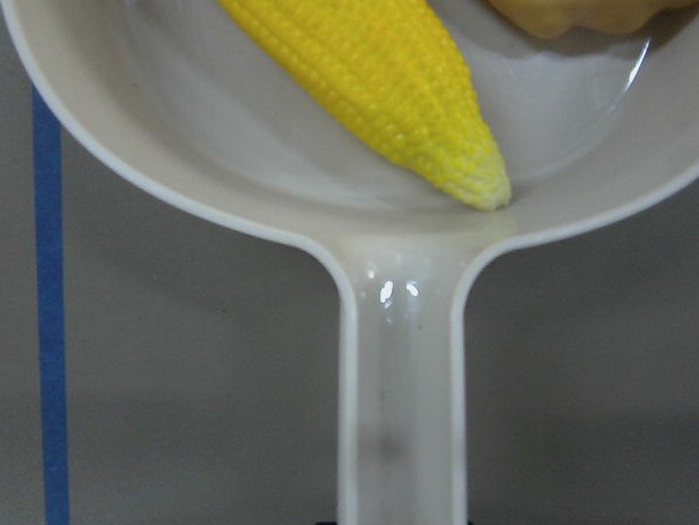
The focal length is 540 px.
how far away is pixel <538, 68> from the camera in this shot Estimated at 19.0cm.
What's the camera's distance to pixel <201, 498>? About 22.2cm.
Please give distance of pixel <505, 319> from pixel <588, 393>. Close to 4.8cm.
